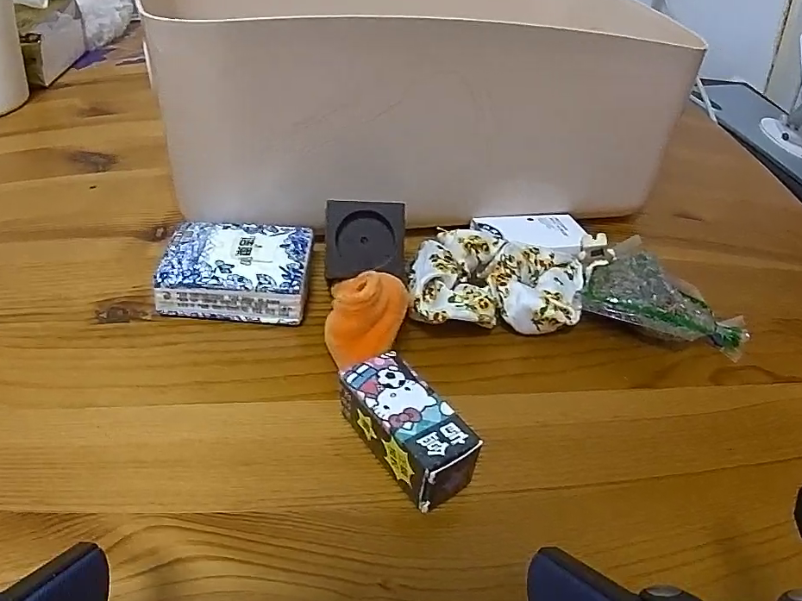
Question: For a narrow frame that holds only half the photo, left or right, which half should go in so the white box at (536, 231) is excluded?
Answer: left

Question: The blue-white patterned box at (234, 274) would end up on which side, left or right, if the picture were turned through 360°?
Answer: left

Question: After rotating the frame by 180°, which direction from the floral scrunchie at (493, 283), right or left, would you look to find the black cube at (366, 240)?
Answer: right

